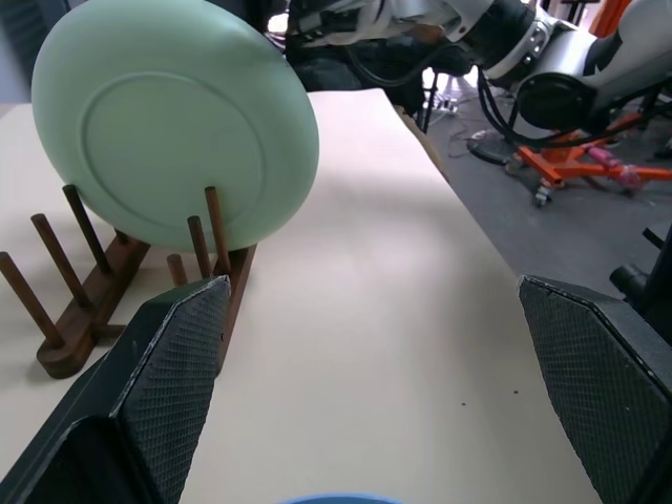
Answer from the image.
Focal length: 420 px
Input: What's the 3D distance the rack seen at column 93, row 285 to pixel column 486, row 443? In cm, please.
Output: Looks like 29.0 cm.
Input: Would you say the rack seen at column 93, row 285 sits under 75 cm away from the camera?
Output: yes
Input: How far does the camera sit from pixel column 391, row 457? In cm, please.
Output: About 22.6 cm from the camera.
